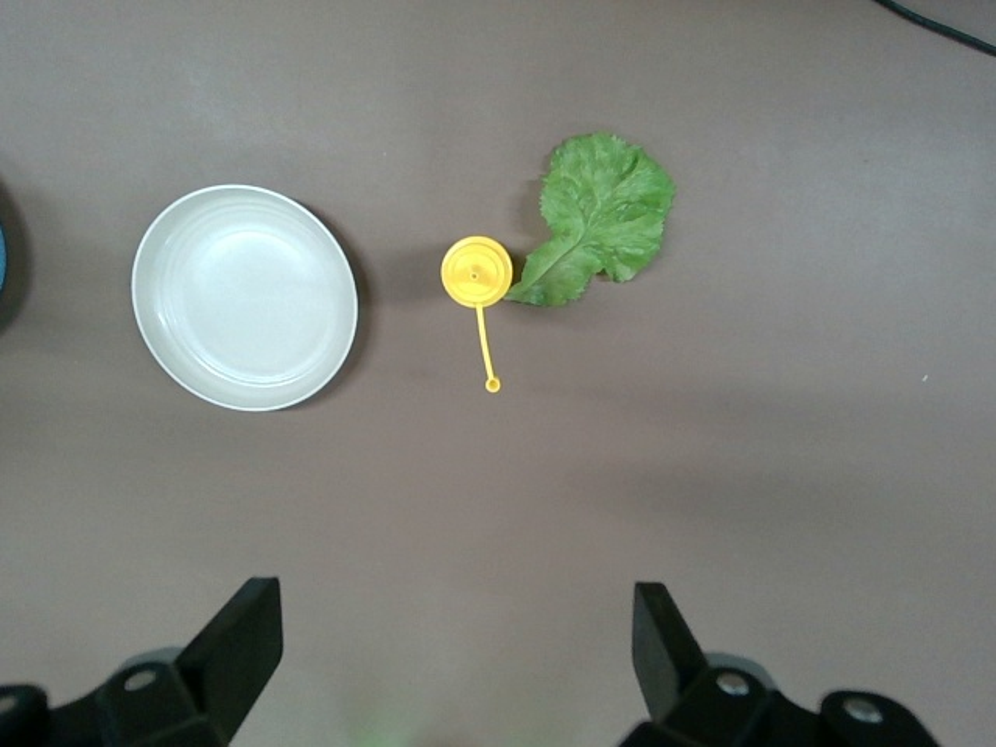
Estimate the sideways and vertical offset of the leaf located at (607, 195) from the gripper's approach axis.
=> 105mm to the right and 172mm up
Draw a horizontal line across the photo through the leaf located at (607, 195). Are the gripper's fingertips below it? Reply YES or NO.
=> YES
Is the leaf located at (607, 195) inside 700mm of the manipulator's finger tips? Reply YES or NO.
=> YES
